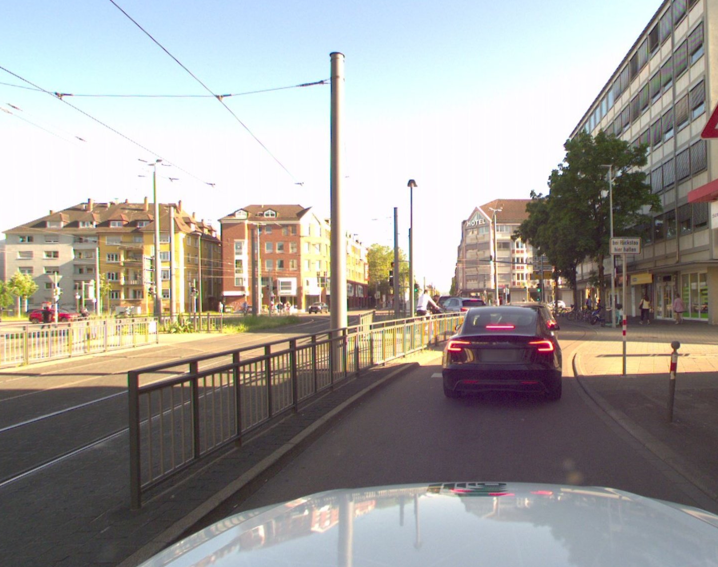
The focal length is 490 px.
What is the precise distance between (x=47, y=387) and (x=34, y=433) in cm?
395

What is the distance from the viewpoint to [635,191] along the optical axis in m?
27.9

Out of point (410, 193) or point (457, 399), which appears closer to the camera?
point (457, 399)

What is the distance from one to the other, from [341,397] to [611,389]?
427 cm

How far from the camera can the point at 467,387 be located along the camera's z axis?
269 inches

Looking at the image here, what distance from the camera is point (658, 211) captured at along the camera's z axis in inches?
952

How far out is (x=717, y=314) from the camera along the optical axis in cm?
2167

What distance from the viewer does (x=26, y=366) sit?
1308cm

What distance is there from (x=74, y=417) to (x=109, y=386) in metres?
2.52

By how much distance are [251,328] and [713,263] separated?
23.8 metres

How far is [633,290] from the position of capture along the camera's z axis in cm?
3427

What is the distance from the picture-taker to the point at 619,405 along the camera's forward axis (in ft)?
20.2

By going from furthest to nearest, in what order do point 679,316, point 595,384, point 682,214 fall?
point 682,214 → point 679,316 → point 595,384

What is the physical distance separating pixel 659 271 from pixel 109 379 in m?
28.6

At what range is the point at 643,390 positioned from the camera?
6928 millimetres

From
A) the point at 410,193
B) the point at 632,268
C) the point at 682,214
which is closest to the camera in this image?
the point at 410,193

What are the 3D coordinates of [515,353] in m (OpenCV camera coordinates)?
(2.26, 0.98, 6.56)

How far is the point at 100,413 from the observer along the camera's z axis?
729cm

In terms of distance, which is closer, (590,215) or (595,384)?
(595,384)

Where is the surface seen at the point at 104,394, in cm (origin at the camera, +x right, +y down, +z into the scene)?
(-387, 176, 872)

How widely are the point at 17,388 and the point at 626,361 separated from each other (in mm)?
12119

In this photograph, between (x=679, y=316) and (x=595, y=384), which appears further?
(x=679, y=316)

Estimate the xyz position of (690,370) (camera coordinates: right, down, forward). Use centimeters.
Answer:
(662, 172, 850)
